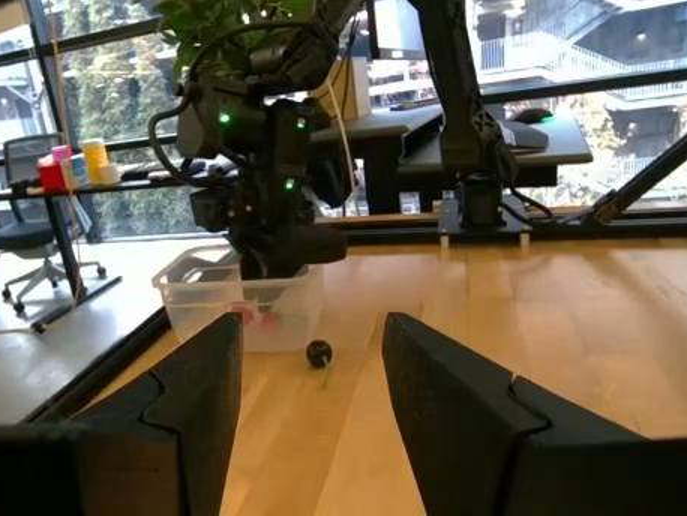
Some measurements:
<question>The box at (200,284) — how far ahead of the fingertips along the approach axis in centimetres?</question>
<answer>32.6 cm</answer>
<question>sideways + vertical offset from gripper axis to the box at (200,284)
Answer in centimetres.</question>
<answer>8.0 cm left, 13.2 cm down</answer>
